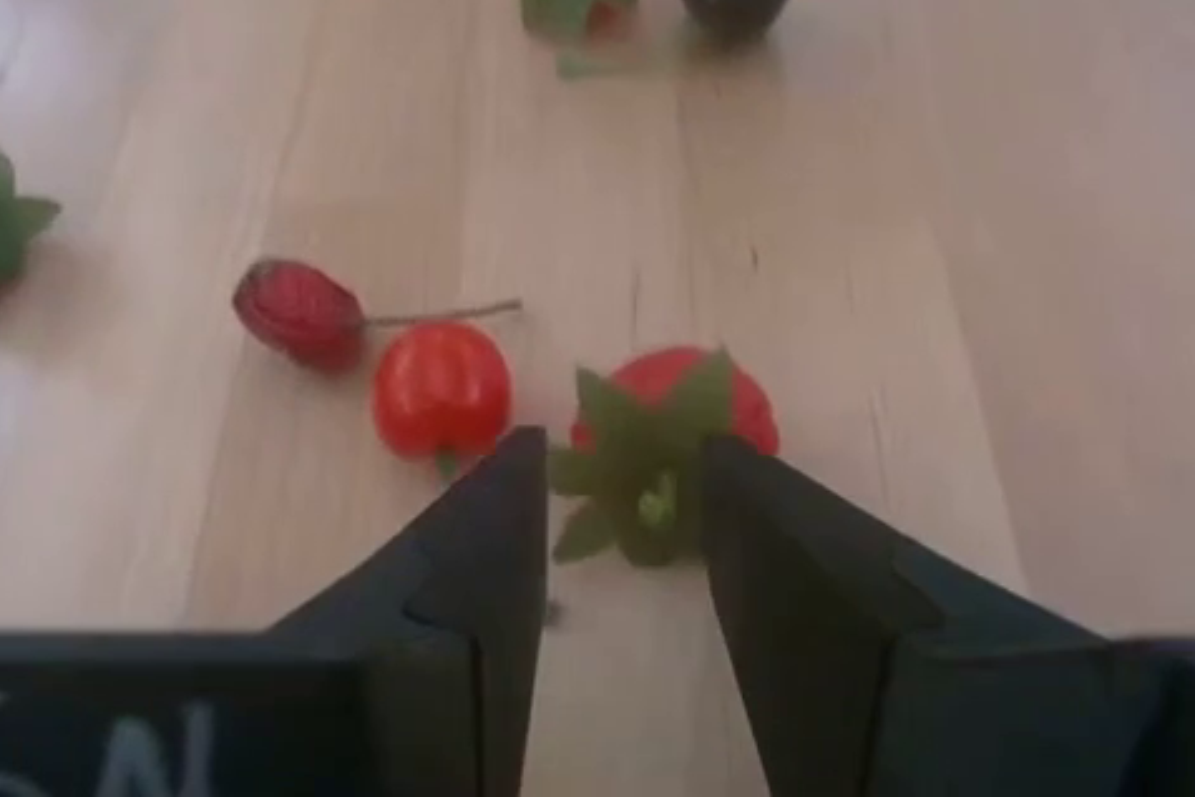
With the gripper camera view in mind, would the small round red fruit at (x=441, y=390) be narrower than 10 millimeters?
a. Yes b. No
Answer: b.
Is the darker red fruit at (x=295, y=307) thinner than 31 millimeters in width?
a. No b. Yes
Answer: b.
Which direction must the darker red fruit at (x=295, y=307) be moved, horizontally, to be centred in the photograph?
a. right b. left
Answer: a.
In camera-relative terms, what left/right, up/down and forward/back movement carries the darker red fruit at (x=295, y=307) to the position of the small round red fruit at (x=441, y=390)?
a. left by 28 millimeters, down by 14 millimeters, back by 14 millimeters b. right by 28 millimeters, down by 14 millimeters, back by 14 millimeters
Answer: b.
